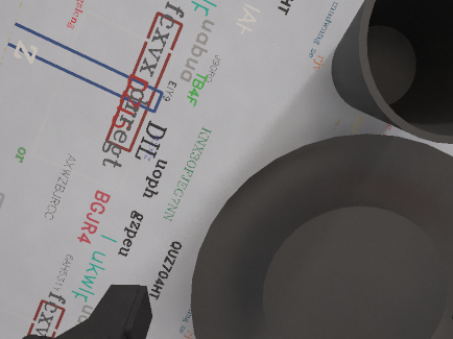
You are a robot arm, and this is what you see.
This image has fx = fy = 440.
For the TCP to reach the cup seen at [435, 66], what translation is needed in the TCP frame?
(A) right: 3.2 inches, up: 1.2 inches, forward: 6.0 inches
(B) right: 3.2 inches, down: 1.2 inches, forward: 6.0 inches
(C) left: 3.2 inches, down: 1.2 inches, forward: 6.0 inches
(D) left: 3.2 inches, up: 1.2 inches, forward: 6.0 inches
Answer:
A
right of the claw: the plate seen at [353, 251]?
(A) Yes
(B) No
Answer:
A
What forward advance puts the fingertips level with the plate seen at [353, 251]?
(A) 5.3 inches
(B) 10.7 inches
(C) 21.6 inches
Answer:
A
